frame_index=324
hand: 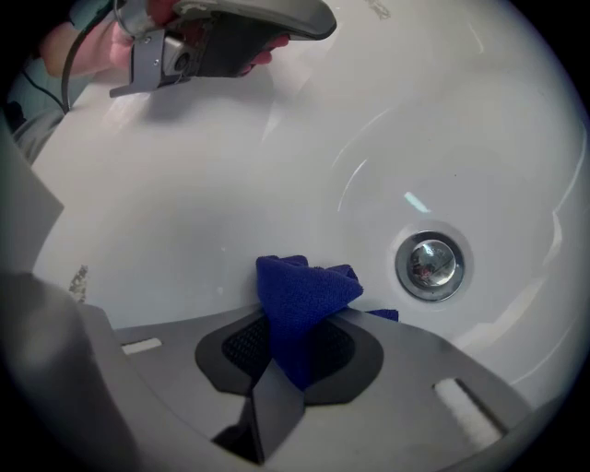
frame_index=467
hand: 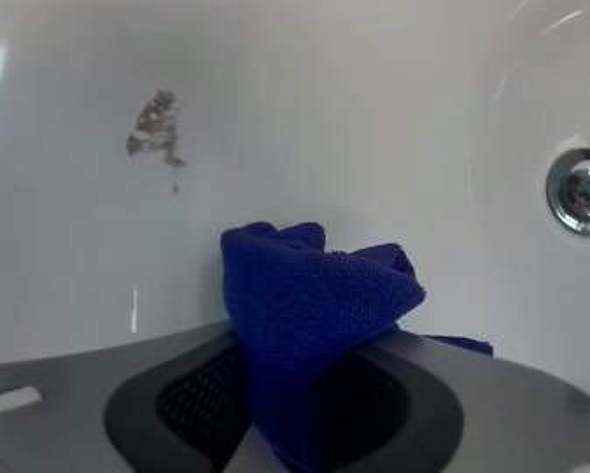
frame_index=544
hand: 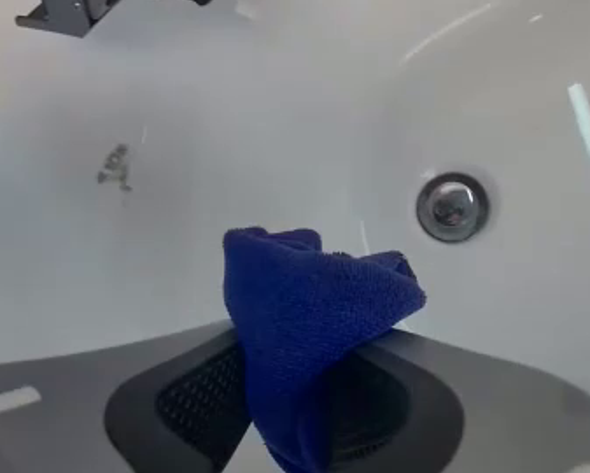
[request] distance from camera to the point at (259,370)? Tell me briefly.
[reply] 0.088 meters.
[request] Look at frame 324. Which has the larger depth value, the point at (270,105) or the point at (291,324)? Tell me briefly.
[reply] the point at (270,105)
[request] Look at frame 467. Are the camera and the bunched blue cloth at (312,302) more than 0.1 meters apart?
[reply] no
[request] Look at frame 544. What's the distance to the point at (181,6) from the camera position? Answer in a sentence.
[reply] I'd say 0.164 meters.
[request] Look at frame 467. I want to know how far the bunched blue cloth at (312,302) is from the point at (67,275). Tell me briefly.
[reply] 0.116 meters or so.
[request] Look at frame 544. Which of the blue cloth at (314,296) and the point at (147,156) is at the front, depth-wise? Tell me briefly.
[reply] Should be the blue cloth at (314,296).
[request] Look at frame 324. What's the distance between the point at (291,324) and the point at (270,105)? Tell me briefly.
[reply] Roughly 0.228 meters.
